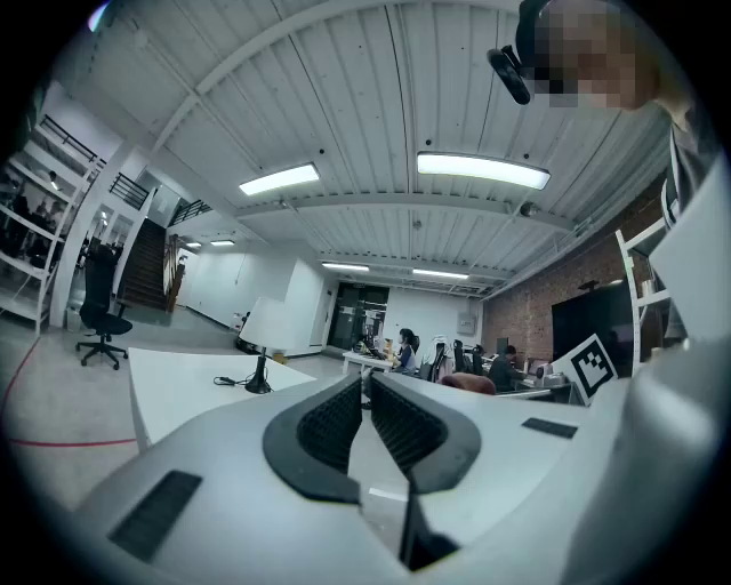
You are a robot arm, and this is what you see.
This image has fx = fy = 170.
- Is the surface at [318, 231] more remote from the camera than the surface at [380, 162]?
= Yes.
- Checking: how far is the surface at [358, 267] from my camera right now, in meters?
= 3.94
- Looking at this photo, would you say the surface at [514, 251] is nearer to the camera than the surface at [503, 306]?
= Yes.
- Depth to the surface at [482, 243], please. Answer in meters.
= 2.77
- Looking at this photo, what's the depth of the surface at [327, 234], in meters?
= 3.56
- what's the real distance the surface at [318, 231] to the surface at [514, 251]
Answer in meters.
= 4.03
